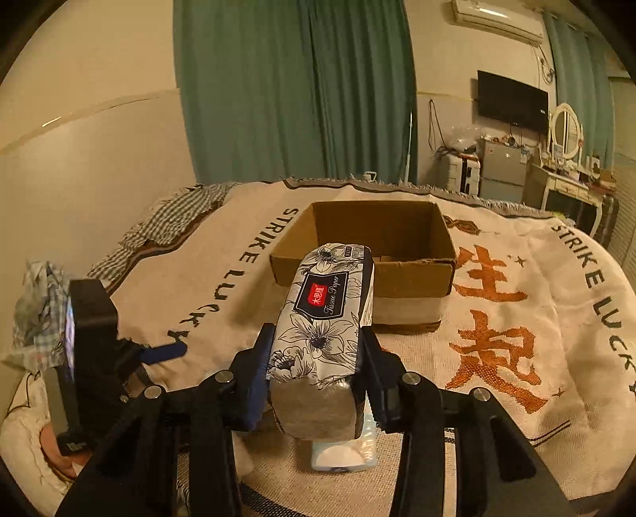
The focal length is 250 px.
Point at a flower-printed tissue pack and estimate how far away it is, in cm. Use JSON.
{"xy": [317, 392], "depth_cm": 8.7}
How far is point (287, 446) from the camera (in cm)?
18.2
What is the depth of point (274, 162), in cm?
156.0
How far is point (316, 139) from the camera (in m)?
2.095
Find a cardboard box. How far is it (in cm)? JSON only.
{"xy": [407, 236], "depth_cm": 40.9}
